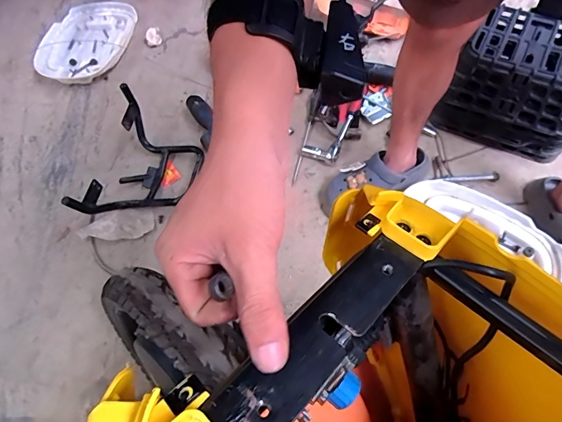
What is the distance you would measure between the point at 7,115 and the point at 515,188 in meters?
1.407

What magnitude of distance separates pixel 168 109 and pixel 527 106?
2.951ft

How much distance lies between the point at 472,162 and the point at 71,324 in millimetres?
972

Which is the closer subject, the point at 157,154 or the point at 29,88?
the point at 157,154

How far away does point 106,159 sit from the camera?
1.046 meters

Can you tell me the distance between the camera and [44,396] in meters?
0.776

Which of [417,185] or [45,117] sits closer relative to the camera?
[417,185]

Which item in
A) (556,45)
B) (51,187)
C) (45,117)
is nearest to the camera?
(556,45)

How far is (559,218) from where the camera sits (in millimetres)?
745

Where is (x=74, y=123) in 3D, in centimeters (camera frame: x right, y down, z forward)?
(-58.7, -25.0, 113.2)

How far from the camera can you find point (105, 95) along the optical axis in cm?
115.3

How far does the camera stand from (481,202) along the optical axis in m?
0.811

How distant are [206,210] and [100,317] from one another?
758 millimetres

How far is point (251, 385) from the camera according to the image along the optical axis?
0.189m

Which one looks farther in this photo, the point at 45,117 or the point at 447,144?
the point at 45,117

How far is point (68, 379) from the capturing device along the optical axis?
30.52 inches

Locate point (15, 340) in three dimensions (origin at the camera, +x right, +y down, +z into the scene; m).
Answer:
(-0.548, 0.268, 0.839)

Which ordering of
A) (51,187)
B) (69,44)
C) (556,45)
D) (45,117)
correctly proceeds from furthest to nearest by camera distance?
1. (69,44)
2. (45,117)
3. (51,187)
4. (556,45)

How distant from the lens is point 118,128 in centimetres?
109.4

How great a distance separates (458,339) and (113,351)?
702 mm

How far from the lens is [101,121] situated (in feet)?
3.659

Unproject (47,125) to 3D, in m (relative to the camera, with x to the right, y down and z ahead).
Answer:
(-0.667, -0.247, 1.144)
